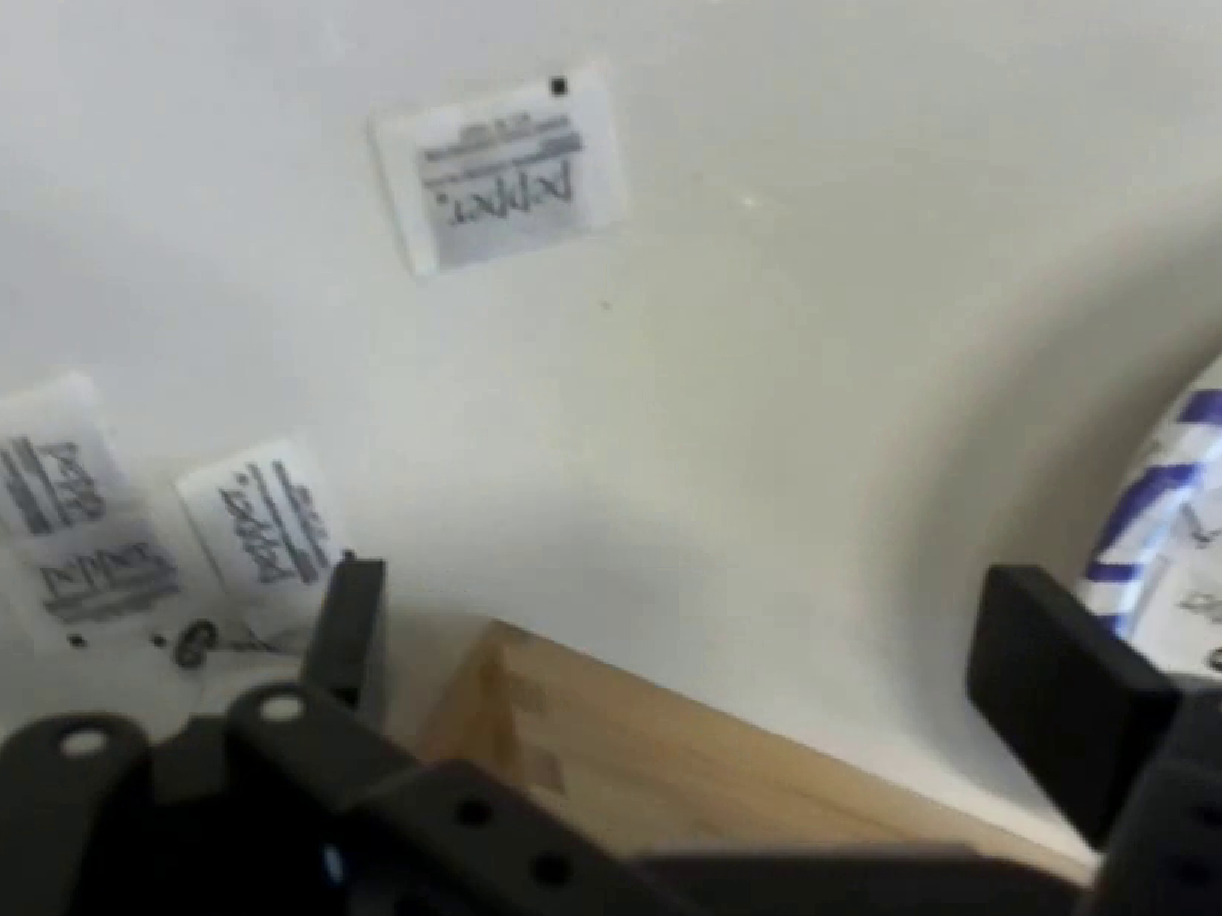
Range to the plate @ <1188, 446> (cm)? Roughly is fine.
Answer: 18 cm
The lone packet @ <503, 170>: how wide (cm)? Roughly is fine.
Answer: 3 cm
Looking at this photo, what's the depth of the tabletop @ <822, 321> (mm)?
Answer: 201 mm
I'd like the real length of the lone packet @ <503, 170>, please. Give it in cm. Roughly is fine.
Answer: 4 cm
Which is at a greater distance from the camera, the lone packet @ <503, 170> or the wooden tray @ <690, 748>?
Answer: the wooden tray
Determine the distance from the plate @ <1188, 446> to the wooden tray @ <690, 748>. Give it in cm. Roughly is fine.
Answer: 10 cm
